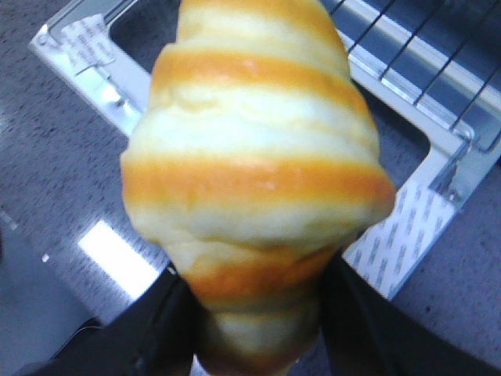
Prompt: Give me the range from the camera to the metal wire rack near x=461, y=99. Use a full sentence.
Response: The depth of the metal wire rack near x=461, y=99 is 24.8 centimeters.

